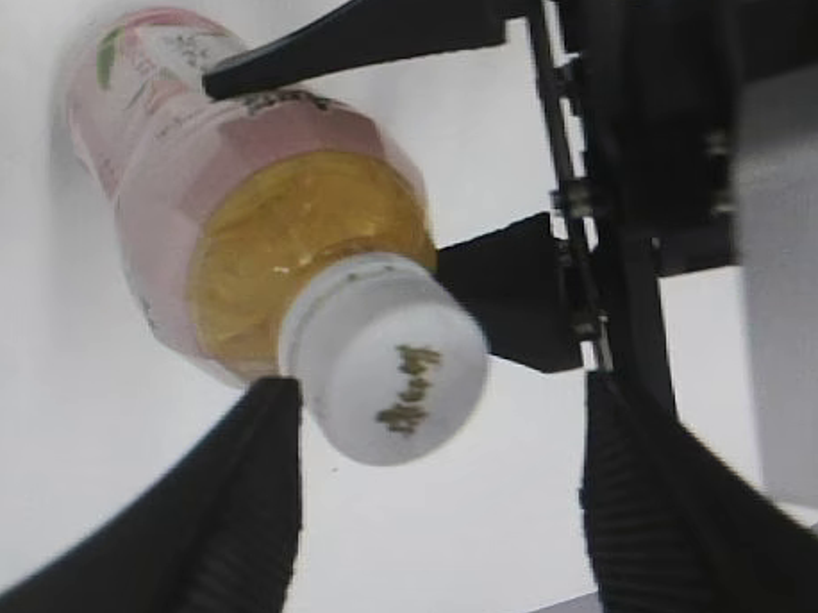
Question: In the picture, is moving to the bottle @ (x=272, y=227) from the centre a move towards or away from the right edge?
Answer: away from

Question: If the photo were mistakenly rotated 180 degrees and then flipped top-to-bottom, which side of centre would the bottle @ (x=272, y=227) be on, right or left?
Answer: right

